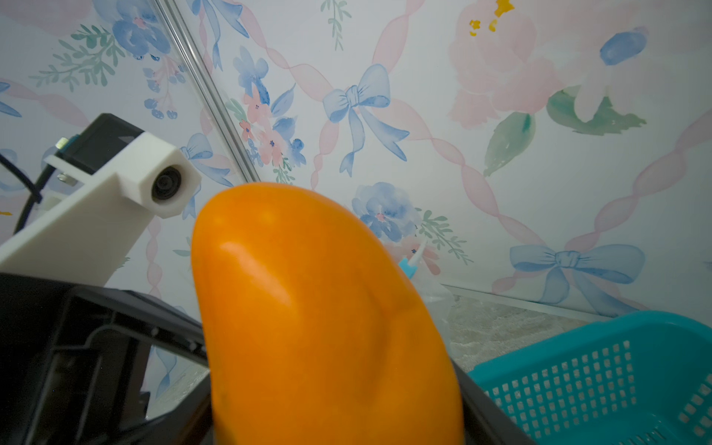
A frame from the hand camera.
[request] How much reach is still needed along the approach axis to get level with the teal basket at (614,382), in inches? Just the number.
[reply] 4.3
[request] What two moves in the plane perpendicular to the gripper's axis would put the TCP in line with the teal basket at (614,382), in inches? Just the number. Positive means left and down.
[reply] -11.6, 6.9
